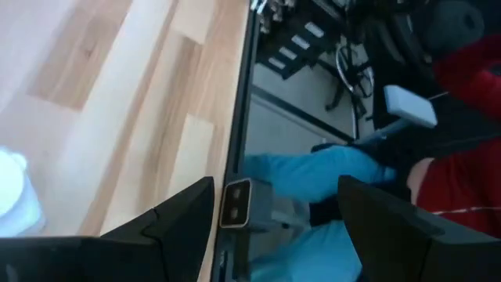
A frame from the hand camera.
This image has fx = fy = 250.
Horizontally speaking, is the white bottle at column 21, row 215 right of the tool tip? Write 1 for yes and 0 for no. 0
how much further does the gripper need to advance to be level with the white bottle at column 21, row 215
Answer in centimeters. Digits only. 0.5
